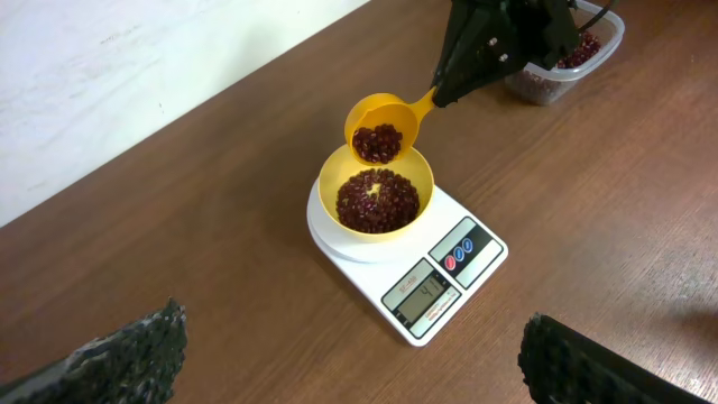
Where does the yellow-orange scoop lie vertically with respect to the gripper's line of approach, according to the wrist camera?
=> 1.1 cm up.
hmm, the bowl at (342,166)... left of my hand or right?
=> Easy: left.
find the forward offset of the scale at (420,273) from the fingertips along the tool axis
=> Around 24.7 cm forward.
What side-to-side motion aligns the claw with the yellow-orange scoop?
=> Roughly 1.9 cm to the right for the yellow-orange scoop.
How far is the bowl at (342,166) in front of your fingers, counting only the direction they point?
=> The bowl at (342,166) is 31.9 cm ahead.
distance left right from fingers to the scale at (420,273)?
=> 6.4 cm to the right or so.
